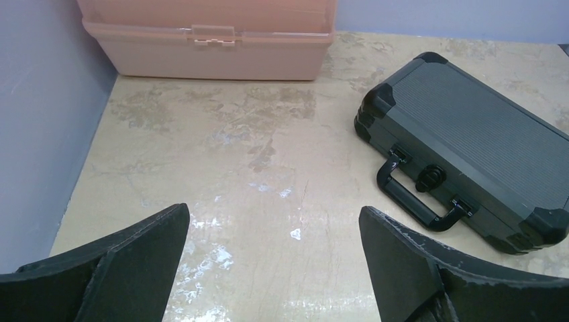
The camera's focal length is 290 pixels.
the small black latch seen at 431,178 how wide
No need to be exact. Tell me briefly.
3 centimeters
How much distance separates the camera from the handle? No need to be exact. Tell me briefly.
44 centimeters, roughly.
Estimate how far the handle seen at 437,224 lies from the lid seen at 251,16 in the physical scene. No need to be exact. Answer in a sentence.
It's about 44 centimeters.
